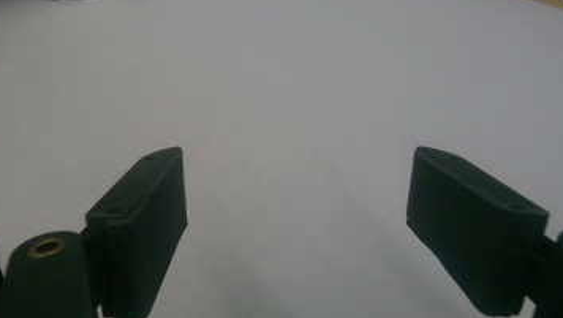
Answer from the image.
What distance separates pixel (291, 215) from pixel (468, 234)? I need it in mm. About 103 millimeters.
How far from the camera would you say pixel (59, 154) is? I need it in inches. About 7.7 inches.
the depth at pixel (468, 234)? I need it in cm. About 8.4 centimeters.
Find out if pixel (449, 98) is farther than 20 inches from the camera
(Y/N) N.
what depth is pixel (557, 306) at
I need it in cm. About 6.9 centimeters.
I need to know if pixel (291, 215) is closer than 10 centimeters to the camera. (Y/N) N.
